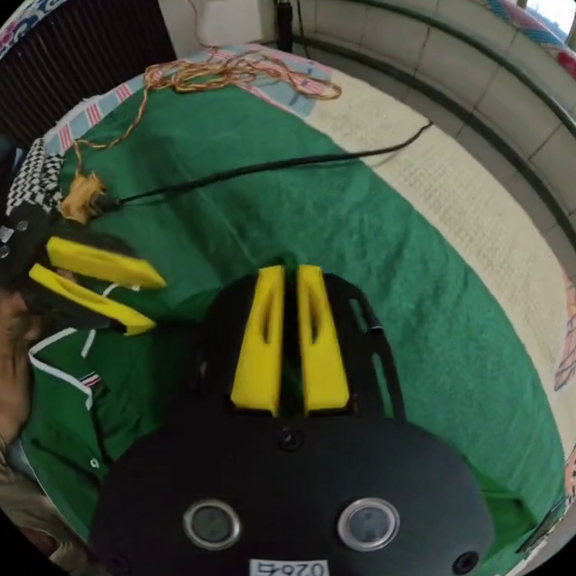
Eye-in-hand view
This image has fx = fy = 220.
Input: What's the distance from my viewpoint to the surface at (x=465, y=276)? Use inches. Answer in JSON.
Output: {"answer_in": 8.1}
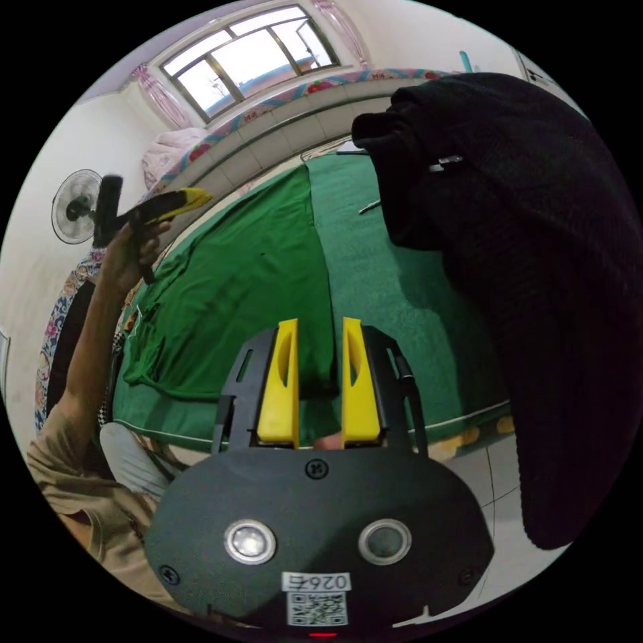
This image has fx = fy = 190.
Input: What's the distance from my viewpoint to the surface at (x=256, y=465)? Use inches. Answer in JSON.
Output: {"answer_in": 1.8}
